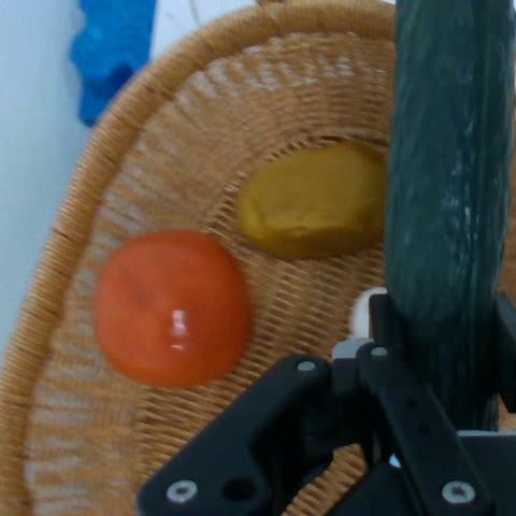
Input: Which is further off, the brownish-yellow potato or the cucumber?
Output: The brownish-yellow potato.
Input: How wide do my fingers need to spread to hold the orange-red tomato?
Output: Roughly 8.2 cm.
Input: If I'm looking through this camera, how far away is the basket?
Output: Roughly 36.7 cm.
